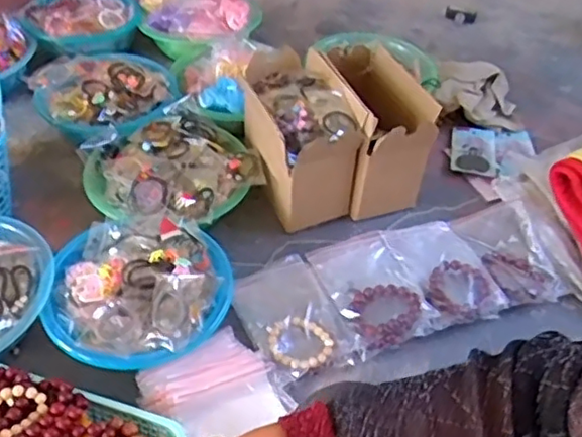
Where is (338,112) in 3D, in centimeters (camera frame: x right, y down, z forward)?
(6.6, -14.7, 86.8)

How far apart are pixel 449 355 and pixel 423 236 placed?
0.575 ft

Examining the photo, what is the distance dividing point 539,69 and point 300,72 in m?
0.626

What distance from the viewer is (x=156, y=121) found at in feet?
3.201

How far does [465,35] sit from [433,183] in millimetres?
513

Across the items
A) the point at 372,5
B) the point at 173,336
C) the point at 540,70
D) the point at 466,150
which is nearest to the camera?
the point at 173,336

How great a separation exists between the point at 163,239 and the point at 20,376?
0.768 ft

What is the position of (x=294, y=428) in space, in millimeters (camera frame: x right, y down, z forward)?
(2, 128, 371)

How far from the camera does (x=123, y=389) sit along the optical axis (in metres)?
0.739

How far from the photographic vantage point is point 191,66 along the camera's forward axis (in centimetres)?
111.8

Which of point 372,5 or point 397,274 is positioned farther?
point 372,5

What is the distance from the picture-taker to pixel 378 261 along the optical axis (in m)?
0.851

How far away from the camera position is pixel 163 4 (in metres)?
1.251

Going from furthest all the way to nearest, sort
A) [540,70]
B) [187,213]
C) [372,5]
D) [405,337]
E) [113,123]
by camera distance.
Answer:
[372,5] → [540,70] → [113,123] → [187,213] → [405,337]

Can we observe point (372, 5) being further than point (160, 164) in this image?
Yes

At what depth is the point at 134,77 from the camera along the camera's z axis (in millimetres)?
1027

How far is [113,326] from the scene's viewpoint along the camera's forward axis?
0.705 m

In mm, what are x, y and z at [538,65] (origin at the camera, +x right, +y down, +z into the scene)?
(523, -323, 1320)

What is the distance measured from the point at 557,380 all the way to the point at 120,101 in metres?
0.824

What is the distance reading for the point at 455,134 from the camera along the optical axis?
3.616 feet

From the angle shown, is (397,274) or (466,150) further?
(466,150)

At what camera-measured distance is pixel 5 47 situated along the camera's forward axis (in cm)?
111.9

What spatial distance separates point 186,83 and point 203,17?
18.2cm
